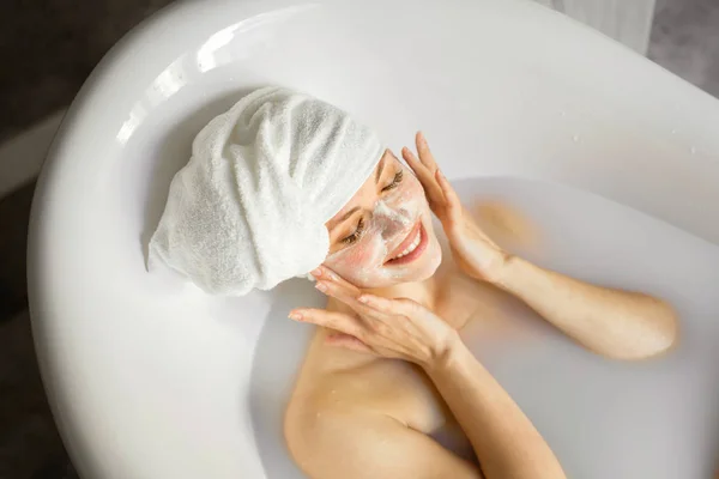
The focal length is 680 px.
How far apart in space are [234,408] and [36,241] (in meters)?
0.39

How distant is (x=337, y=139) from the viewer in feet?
2.58

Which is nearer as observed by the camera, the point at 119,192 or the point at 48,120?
the point at 119,192

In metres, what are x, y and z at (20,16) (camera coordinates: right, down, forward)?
(-0.79, -0.52, 1.59)

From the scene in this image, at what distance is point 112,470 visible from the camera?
2.51ft

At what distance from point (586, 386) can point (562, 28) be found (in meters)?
0.62

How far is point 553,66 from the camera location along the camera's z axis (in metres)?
1.11

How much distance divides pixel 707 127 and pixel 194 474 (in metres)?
0.92

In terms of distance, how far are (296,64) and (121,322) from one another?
0.47m

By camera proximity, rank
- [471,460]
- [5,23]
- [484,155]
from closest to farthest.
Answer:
[471,460], [484,155], [5,23]

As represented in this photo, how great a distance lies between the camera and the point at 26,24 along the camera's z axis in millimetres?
1584

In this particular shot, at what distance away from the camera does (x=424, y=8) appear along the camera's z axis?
107 cm

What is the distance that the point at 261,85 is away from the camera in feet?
3.25

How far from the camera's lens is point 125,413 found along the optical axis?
2.62 ft

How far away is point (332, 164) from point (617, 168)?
0.65 meters

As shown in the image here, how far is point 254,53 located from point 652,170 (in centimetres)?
70

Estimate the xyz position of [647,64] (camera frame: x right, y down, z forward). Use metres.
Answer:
(0.46, -0.28, 1.08)

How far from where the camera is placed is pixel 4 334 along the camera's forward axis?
1.38m

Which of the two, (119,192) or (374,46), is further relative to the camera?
(374,46)

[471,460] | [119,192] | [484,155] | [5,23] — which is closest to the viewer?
[119,192]

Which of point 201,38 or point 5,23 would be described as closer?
point 201,38

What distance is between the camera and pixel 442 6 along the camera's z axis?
3.52 feet

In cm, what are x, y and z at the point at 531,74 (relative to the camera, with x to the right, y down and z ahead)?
(29, -28, 113)
